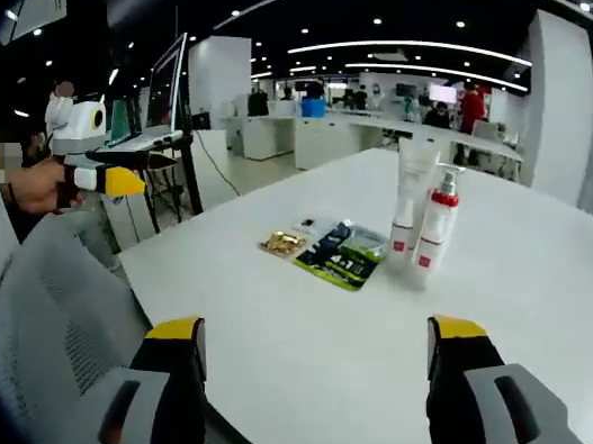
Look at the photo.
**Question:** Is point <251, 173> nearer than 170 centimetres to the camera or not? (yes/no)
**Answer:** No.

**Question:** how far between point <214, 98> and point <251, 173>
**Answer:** 199.1 centimetres.

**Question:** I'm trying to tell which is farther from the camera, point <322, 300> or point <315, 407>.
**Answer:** Point <322, 300>.

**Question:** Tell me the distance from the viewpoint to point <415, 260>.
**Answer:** 27.4 centimetres.

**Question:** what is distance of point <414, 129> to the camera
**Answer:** 229.2 centimetres.

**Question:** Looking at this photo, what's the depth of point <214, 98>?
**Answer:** 383.7 centimetres.

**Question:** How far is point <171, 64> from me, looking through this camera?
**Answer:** 42.9 centimetres.

